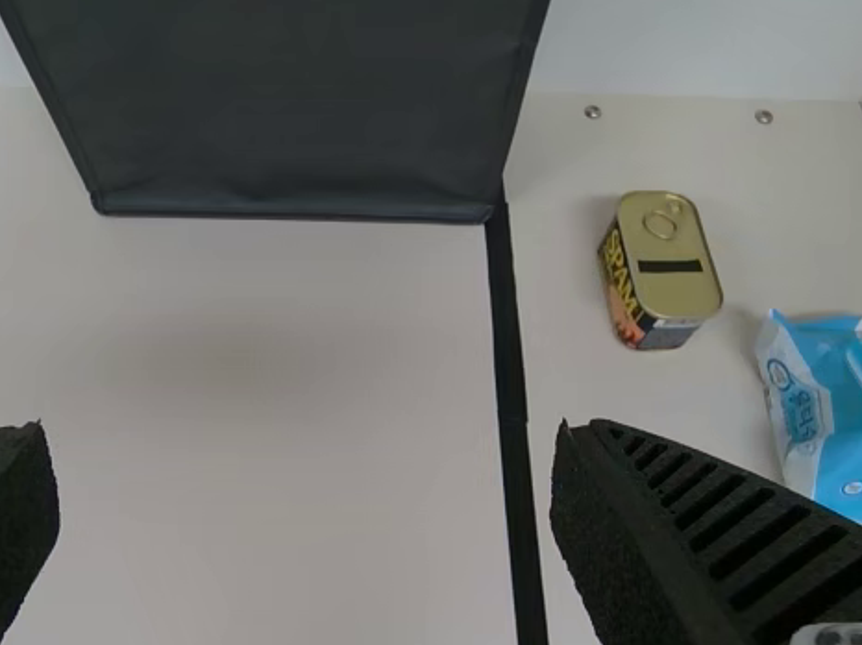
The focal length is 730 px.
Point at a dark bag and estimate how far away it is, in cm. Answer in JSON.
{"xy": [213, 84], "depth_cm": 43.8}
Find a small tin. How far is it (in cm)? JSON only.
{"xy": [653, 254], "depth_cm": 47.4}
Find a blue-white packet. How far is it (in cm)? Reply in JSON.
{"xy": [849, 405], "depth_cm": 41.5}
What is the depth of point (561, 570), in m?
0.433
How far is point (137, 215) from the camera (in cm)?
54.0
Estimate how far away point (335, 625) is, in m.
0.418
